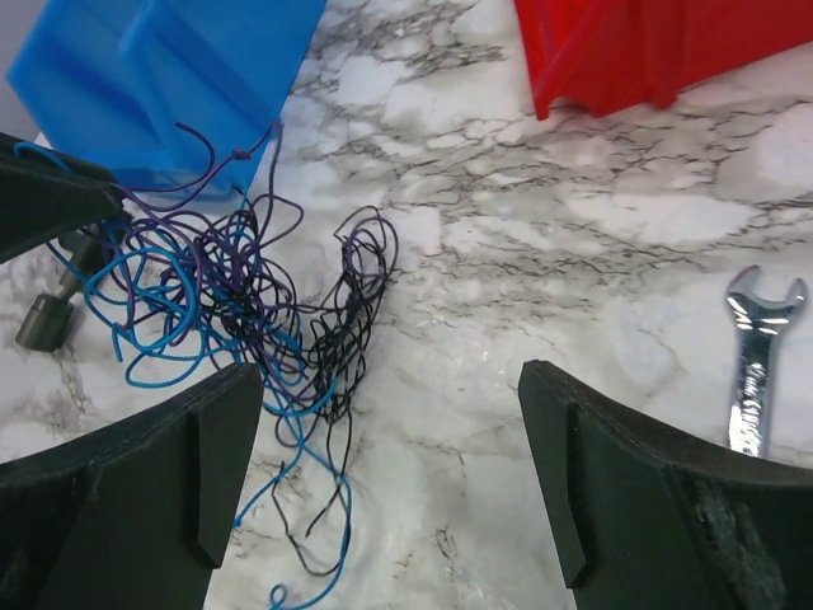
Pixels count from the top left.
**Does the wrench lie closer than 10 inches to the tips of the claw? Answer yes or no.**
yes

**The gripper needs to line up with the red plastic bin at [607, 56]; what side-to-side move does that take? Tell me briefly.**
3.5 inches to the right, more or less.

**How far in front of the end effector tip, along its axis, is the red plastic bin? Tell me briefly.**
About 5.1 inches along the axis.

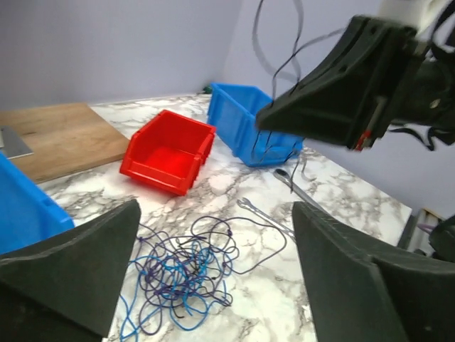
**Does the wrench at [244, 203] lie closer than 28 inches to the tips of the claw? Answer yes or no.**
yes

